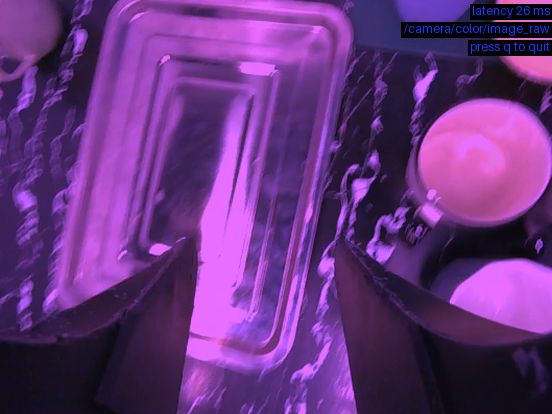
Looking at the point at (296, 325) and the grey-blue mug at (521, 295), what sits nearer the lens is the grey-blue mug at (521, 295).
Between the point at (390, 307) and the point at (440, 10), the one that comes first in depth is the point at (390, 307).
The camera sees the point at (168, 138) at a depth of 41.7 cm.
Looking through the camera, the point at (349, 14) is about 38.3 cm away.
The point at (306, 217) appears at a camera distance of 38.2 cm.
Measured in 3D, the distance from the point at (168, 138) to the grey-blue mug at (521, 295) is 33.3 cm.
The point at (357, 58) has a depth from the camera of 38.0 cm.
